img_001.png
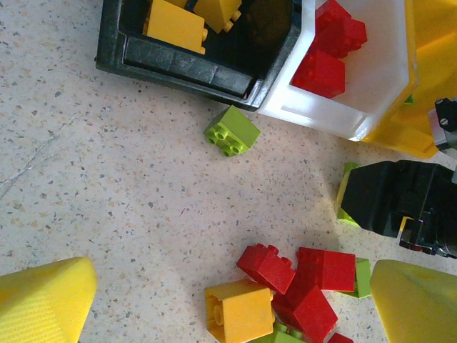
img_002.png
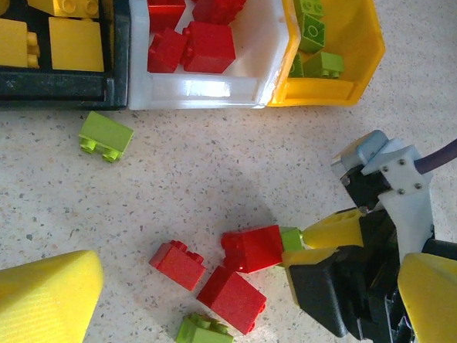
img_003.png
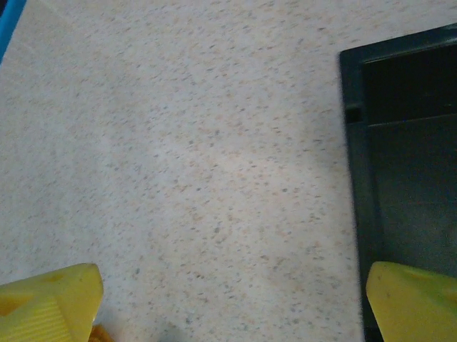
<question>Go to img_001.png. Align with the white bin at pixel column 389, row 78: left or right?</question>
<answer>Right</answer>
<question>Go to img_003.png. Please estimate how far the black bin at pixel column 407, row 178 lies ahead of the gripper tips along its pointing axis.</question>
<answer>About 89 mm</answer>
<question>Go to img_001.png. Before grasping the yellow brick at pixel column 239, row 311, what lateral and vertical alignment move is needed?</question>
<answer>Right by 5 mm; down by 98 mm</answer>
